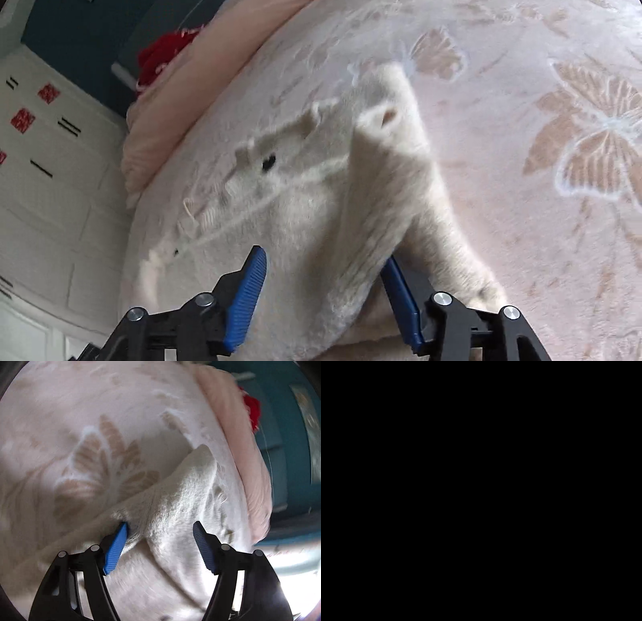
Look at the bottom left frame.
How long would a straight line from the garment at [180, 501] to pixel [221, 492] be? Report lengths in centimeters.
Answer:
23.0 cm
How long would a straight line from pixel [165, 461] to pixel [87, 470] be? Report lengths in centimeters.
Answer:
10.4 cm
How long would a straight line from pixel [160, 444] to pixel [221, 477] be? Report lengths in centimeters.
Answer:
26.0 cm
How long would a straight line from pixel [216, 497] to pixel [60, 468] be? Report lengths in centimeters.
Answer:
31.5 cm
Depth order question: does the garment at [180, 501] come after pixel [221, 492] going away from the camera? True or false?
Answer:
false
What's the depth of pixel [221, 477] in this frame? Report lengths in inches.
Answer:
13.6 in
